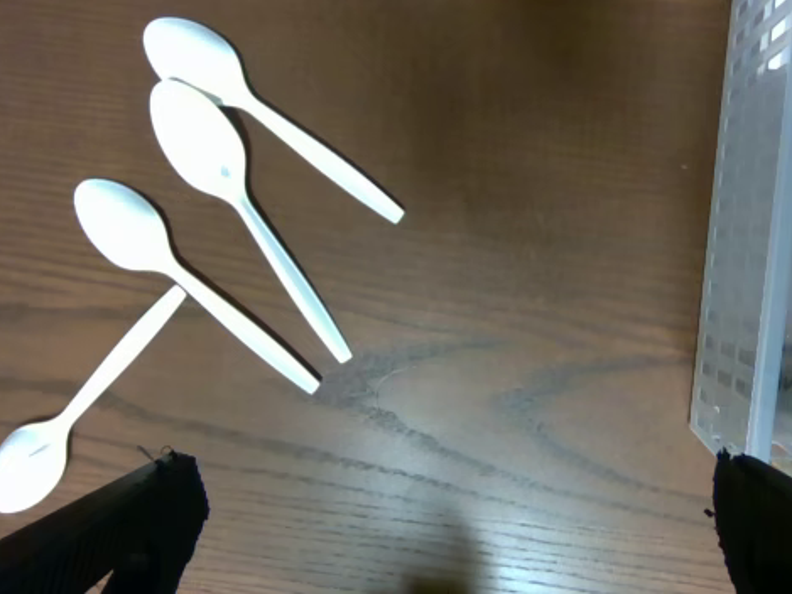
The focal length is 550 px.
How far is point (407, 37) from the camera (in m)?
0.282
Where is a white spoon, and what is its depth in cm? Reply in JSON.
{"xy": [119, 216], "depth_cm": 28.9}
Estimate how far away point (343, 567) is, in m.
0.299
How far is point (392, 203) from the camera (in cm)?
28.6
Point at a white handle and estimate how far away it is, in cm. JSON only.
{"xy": [232, 318], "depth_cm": 29.1}
